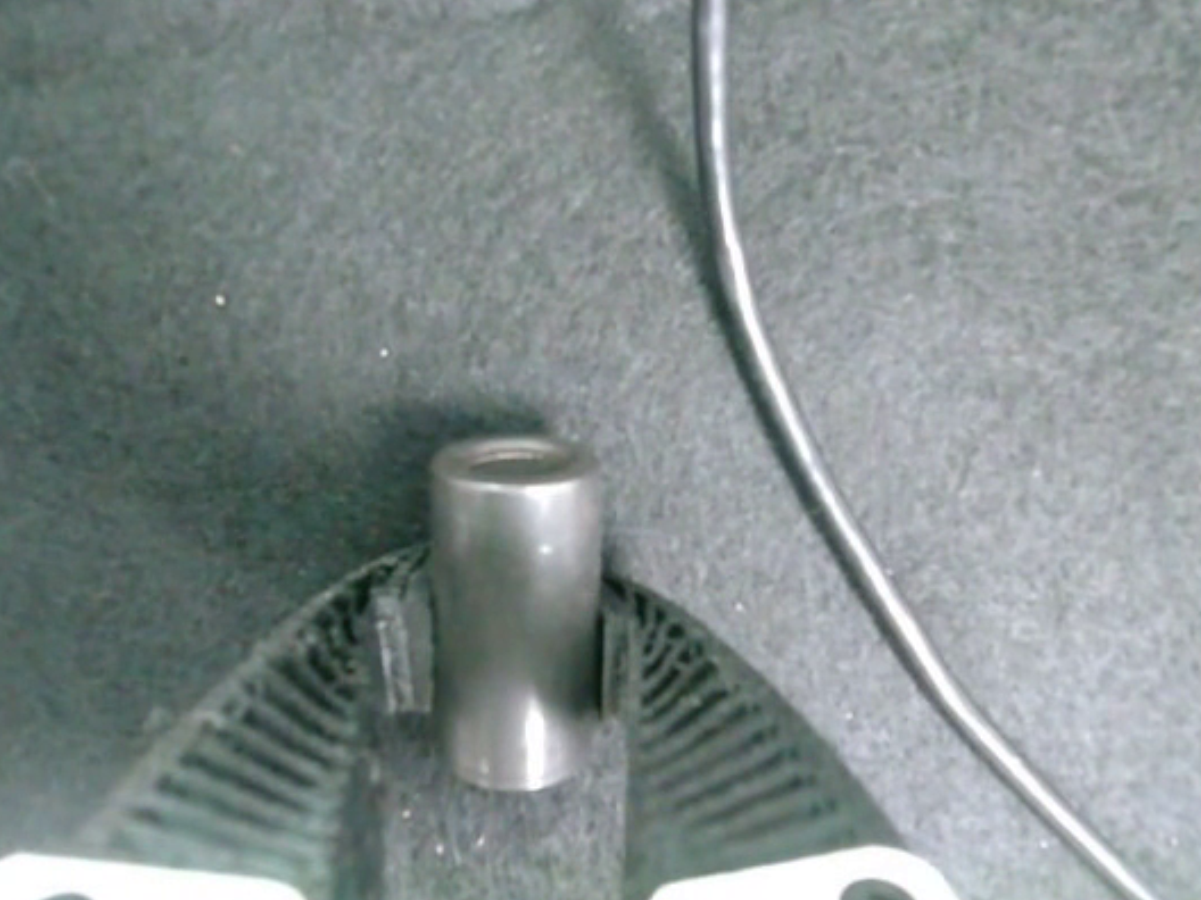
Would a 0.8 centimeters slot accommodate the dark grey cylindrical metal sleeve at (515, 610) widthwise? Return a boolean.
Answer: False
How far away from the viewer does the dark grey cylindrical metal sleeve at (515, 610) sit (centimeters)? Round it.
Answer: Maybe 11 centimeters.
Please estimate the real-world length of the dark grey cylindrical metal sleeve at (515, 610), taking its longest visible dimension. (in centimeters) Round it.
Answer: I'd guess 4 centimeters.
